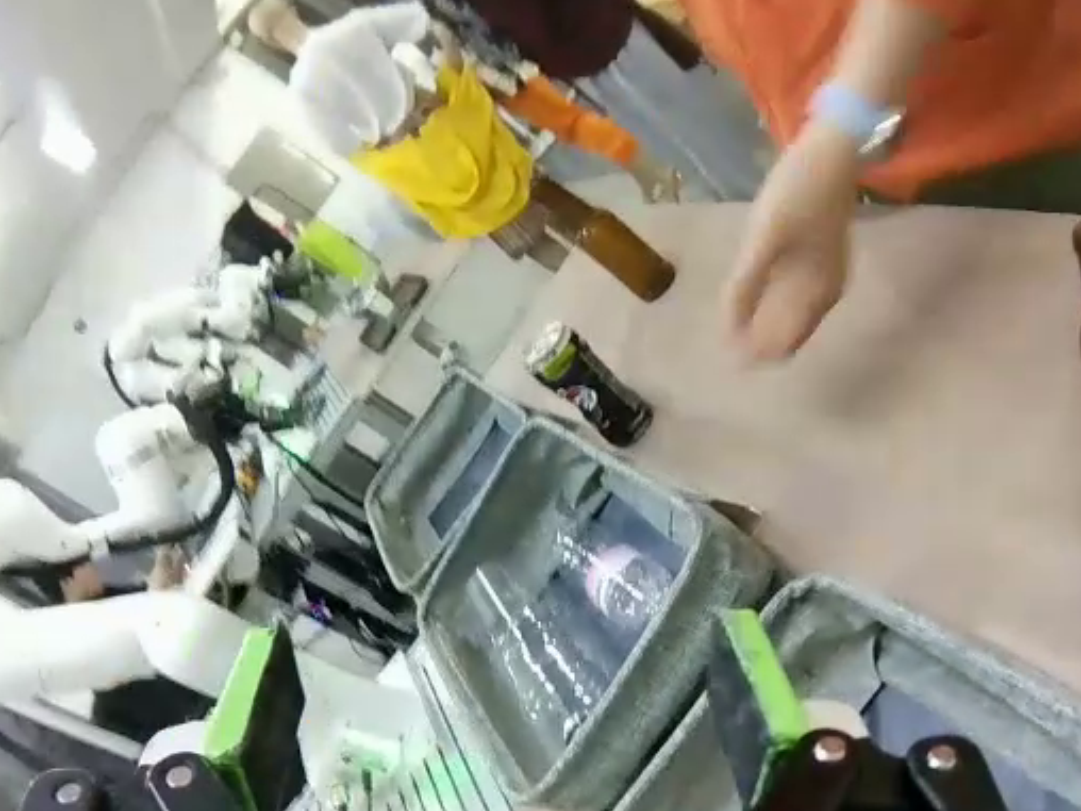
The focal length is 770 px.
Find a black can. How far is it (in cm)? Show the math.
Position in the image: (562, 362)
Edges: (536, 338), (644, 432)
Size in the image = sqrt((644 - 536)^2 + (432 - 338)^2) = 143 px
Real size: about 13.8 cm
Distance = focal length * real size / size in the image = 770 * 13.8 / 143 = 74.3 cm
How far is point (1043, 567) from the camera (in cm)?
32.9
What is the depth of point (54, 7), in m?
2.468
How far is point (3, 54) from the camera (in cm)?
234.3
